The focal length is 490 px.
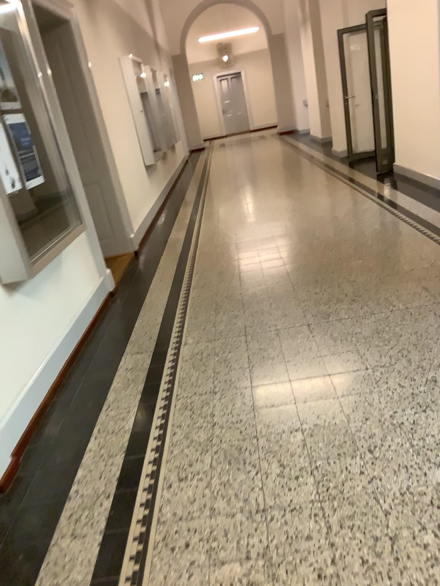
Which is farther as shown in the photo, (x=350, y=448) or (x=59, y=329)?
(x=59, y=329)

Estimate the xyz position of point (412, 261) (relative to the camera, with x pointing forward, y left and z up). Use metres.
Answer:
(3.76, -1.47, 0.23)

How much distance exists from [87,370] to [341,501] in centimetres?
183

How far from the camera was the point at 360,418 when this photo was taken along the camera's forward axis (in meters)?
2.15

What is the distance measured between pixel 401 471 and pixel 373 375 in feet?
2.19

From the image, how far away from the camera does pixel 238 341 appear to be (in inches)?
120

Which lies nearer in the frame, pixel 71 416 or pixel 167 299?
pixel 71 416

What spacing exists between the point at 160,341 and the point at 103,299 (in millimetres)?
1097

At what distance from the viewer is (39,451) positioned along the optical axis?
2.35 metres

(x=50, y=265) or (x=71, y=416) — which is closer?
(x=71, y=416)

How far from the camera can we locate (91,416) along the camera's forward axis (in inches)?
101

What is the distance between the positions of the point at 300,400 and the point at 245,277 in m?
1.83

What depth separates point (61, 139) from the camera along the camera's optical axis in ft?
11.1

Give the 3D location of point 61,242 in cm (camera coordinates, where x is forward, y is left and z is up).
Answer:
(300, 98, 30)

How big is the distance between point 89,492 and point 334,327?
5.51 feet

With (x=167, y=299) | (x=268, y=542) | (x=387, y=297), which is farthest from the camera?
(x=167, y=299)

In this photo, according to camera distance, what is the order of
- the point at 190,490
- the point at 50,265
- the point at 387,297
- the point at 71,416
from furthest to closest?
the point at 387,297, the point at 50,265, the point at 71,416, the point at 190,490

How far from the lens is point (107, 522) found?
1.86 metres

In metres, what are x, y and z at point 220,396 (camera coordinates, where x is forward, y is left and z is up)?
(2.52, 0.00, -0.54)

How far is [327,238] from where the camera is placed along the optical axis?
15.3ft

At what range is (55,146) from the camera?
3.29 meters

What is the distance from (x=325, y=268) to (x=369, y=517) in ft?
8.17

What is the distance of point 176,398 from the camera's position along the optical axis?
2.58 m
